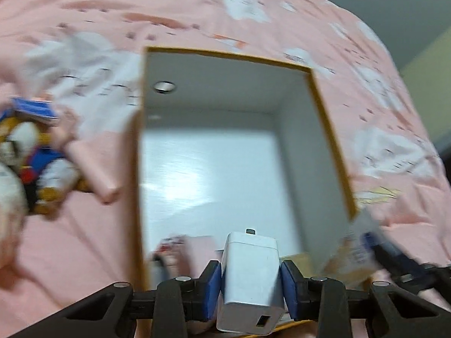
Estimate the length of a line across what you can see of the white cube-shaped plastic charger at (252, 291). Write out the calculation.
Actual span ≈ 5.4 cm
Endpoints: (249, 334), (257, 235)
Apparent span = √((257 − 249)² + (334 − 235)²) = 99 px
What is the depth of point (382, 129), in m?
0.539
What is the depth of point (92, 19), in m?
0.321
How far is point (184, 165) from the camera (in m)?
0.354
